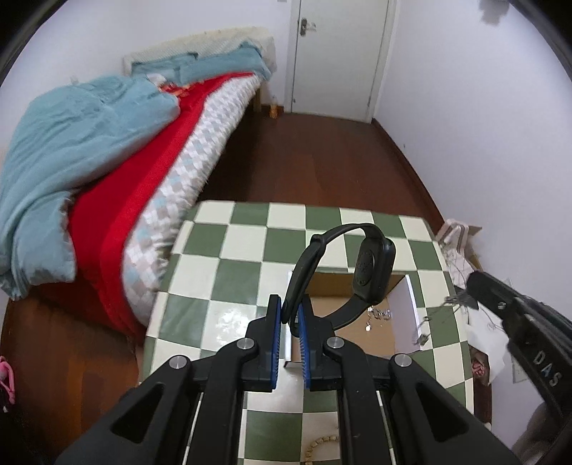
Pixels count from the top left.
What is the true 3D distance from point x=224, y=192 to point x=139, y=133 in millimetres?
That's roughly 647 mm.

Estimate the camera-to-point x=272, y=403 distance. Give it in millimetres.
Somewhere near 231 mm.

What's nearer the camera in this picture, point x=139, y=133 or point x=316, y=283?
The nearer one is point x=316, y=283.

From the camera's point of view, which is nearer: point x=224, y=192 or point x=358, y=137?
Point x=224, y=192 is the nearer one.

